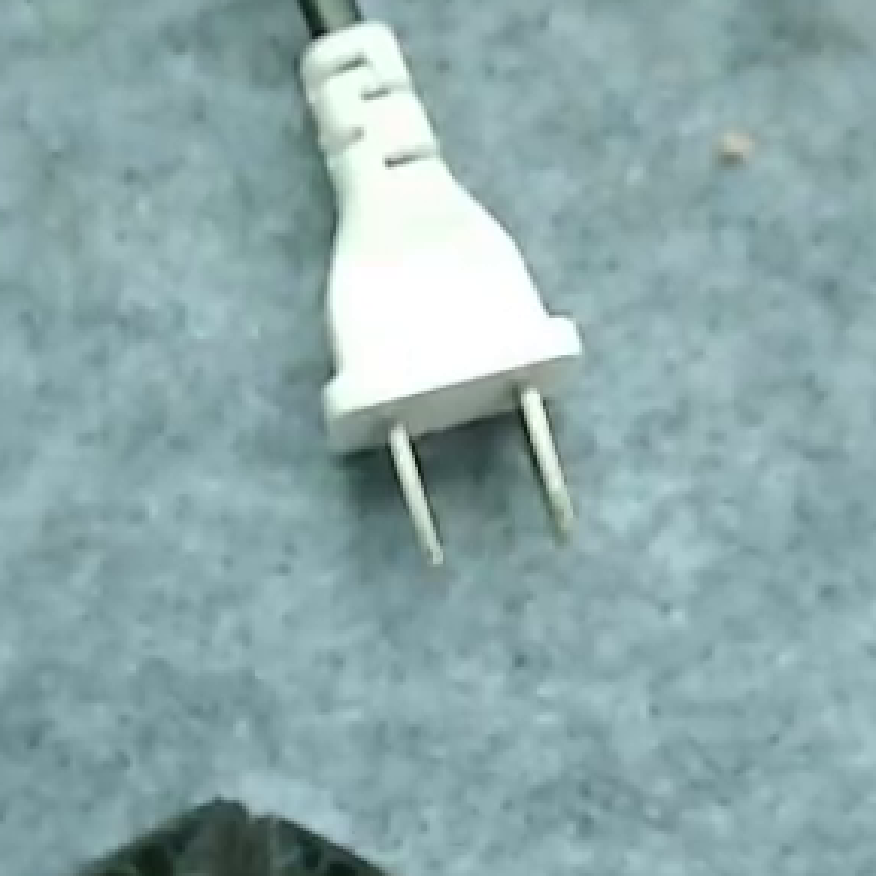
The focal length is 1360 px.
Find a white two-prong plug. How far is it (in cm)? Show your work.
Location: (444, 328)
Opposite edges: (329, 297), (535, 283)
Span in pixels = sqrt((535 - 329)^2 + (297 - 283)^2) = 206 px
Actual span: about 1.9 cm
Depth = focal length * actual span / span in pixels = 1360 * 1.9 / 206 = 12.5 cm
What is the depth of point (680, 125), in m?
0.138
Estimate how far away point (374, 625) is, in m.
0.132
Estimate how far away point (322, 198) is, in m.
0.136
